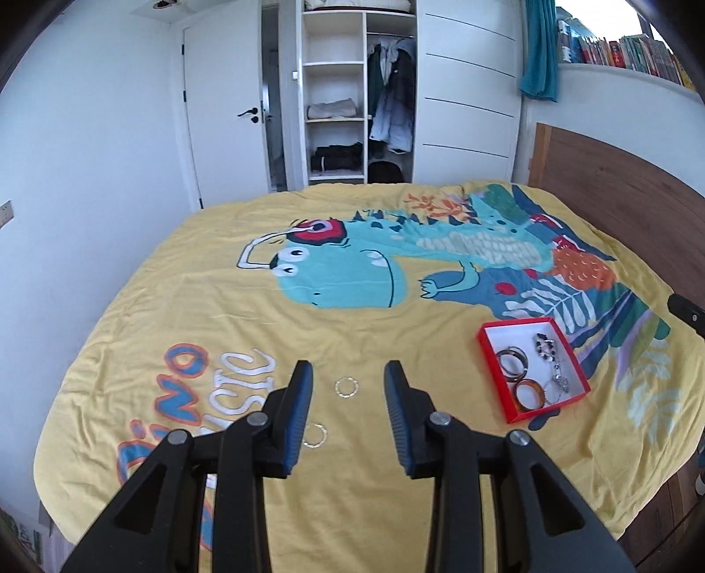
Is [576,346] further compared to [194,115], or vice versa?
[194,115]

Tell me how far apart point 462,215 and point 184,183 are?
7.391 ft

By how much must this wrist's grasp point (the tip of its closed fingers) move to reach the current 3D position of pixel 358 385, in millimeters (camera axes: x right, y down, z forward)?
(16, 116, 315)

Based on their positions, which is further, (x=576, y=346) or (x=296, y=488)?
(x=576, y=346)

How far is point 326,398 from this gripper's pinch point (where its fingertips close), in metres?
0.327

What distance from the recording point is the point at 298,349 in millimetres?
504

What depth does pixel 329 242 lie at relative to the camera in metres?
0.818

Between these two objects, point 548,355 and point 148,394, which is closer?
point 148,394

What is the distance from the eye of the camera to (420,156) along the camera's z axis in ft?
4.723

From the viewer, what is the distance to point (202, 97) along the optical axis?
1.432 m

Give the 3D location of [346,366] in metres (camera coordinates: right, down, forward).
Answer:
(-0.005, 0.124, 0.476)

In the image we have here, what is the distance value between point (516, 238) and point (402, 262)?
50.7 cm

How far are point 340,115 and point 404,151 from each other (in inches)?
17.64

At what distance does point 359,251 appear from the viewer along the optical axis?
772 mm

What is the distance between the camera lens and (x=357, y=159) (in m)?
1.573

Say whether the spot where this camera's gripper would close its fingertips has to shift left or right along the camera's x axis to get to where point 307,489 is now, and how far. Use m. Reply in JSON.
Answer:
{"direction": "left", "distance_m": 0.057}

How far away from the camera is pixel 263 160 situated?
1.640m

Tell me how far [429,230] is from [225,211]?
0.879 m

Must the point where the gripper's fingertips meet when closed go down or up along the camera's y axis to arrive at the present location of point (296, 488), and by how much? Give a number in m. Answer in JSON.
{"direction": "down", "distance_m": 0.227}

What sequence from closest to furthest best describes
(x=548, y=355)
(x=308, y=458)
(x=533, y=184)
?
(x=308, y=458) < (x=548, y=355) < (x=533, y=184)

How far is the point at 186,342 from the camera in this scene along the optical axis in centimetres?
49.8

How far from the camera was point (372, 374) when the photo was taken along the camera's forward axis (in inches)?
18.16

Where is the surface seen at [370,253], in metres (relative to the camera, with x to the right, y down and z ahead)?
(0.060, -0.123, 0.762)

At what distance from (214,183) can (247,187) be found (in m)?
0.384

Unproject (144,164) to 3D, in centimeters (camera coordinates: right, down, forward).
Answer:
(-149.6, -96.8, 137.9)

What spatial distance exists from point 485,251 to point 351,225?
17.73 inches

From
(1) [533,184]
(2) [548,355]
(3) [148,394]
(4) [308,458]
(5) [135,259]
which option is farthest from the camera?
(5) [135,259]
